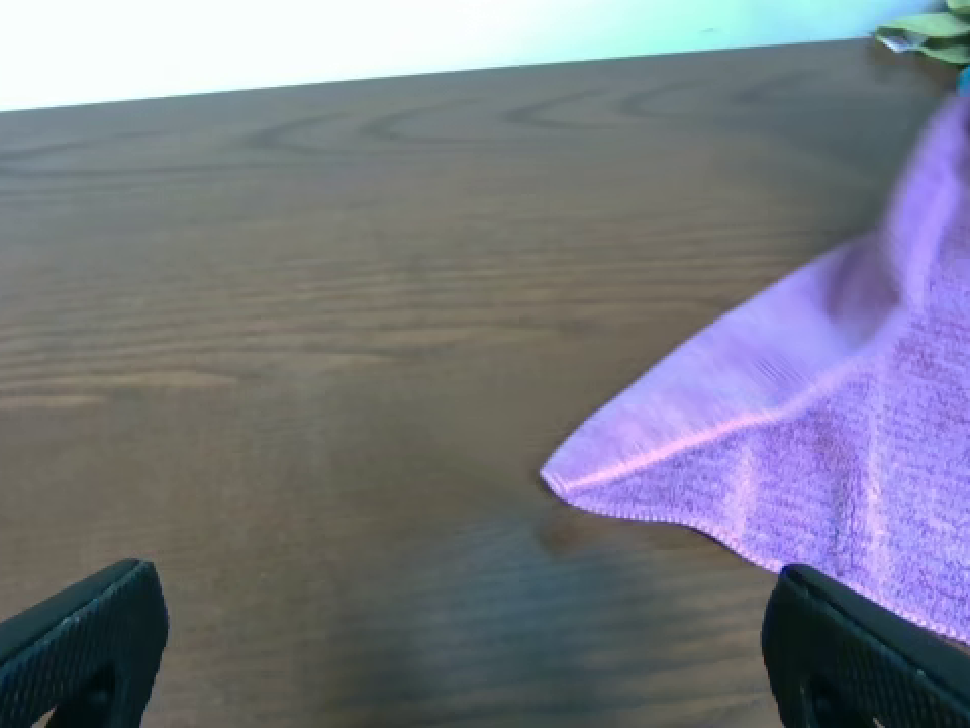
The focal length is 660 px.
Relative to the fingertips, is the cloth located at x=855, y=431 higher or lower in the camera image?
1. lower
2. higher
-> 2
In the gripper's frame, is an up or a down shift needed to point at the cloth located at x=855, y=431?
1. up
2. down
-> 2
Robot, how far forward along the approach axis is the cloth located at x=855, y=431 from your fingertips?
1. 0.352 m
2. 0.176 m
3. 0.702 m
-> 2
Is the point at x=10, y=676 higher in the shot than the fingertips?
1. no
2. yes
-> 1
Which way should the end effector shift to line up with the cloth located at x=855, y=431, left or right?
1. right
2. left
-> 1
